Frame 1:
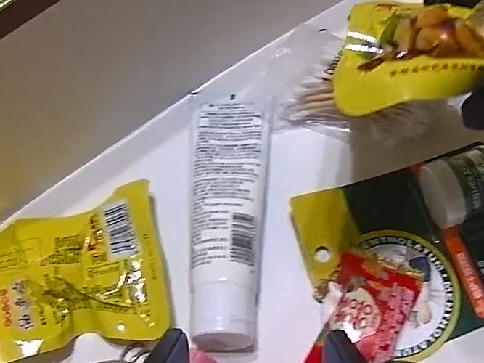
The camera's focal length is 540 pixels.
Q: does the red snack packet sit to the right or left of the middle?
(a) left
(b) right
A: b
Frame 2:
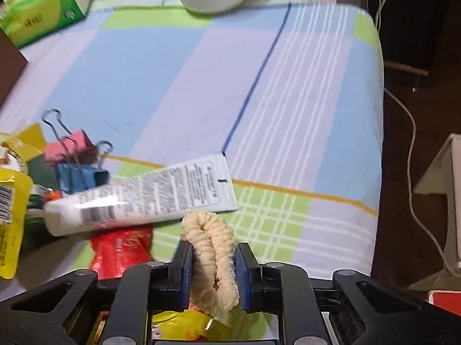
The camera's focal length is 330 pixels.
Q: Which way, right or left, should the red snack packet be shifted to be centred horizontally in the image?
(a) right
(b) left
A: a
